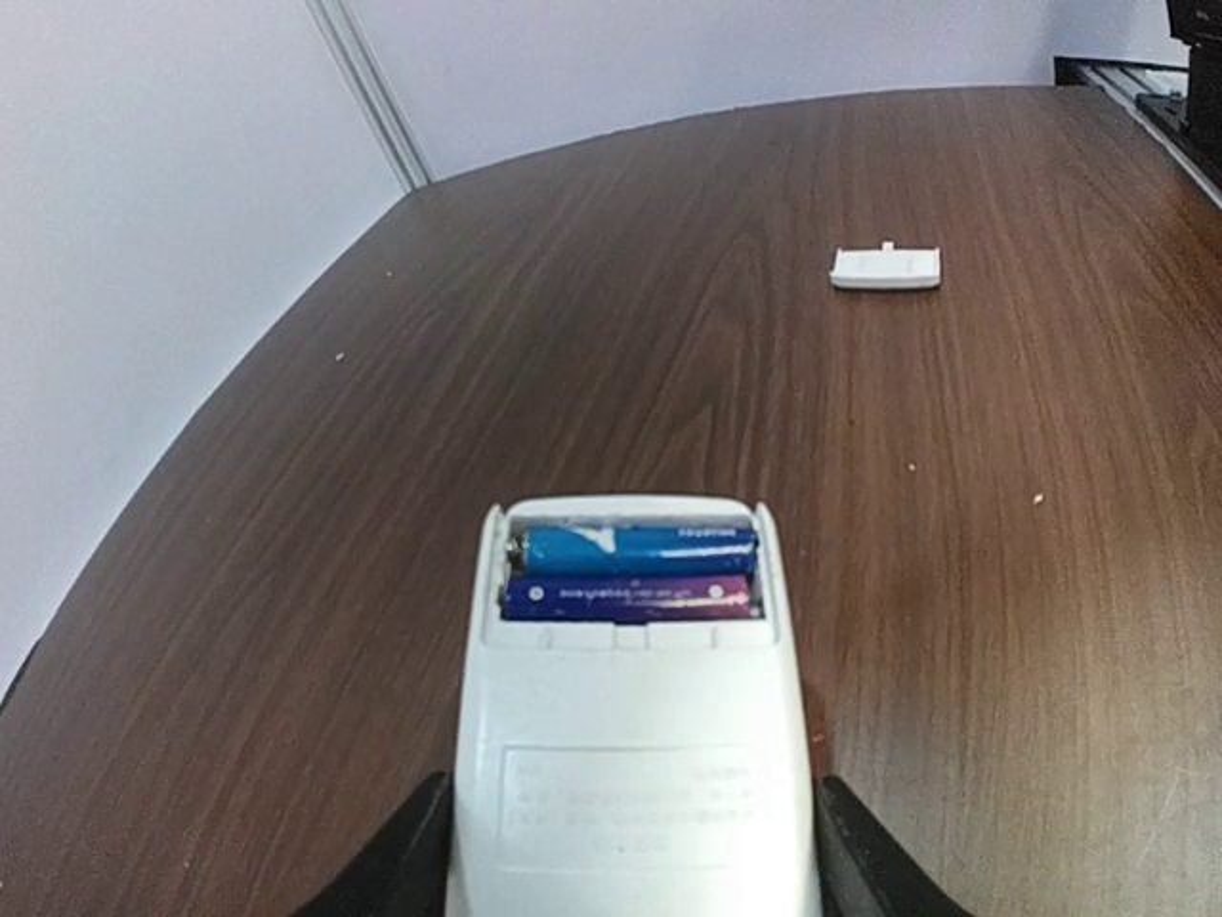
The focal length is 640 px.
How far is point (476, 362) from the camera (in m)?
0.32
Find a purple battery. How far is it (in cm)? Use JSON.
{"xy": [694, 597], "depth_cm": 10.7}
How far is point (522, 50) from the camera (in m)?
0.54
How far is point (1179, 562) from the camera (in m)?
0.14
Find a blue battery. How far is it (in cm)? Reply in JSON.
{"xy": [545, 549], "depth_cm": 11.3}
